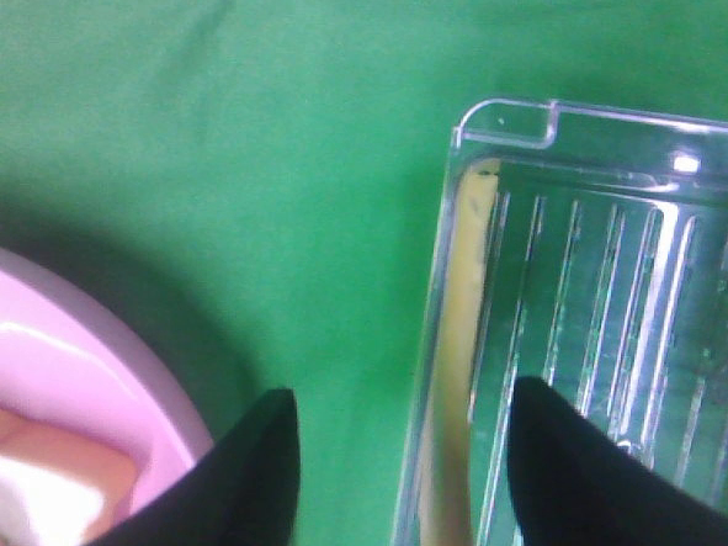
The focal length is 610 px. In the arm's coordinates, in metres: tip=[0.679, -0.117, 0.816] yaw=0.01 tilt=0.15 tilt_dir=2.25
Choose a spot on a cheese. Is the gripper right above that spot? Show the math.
Cheese: pixel (452, 413)
Going straight down, the gripper lands at: (410, 314)
Error right in the picture ≈ 0.010 m
Error up in the picture ≈ 0.008 m (as if seen from straight overhead; perspective puts the point's pixel below the landing spot)
Picture right, in the arm's axes = (cos(yaw), sin(yaw)) = (cos(0.01), sin(0.01)) = (1.000, 0.010)
Picture up, in the arm's axes = (-sin(yaw), cos(yaw)) = (-0.010, 1.000)
Move = error right * picture right + error up * picture up = 0.010 * (1.000, 0.010) + 0.008 * (-0.010, 1.000) = (0.010, 0.008) m
Target = tip + move = (0.679, -0.117) + (0.010, 0.008) = (0.689, -0.109) m
Length of the move = sqrt(0.010^2 + 0.008^2) = 0.013 m
Lined up (within 0.02 m)? 0.013 < 0.02, so yes
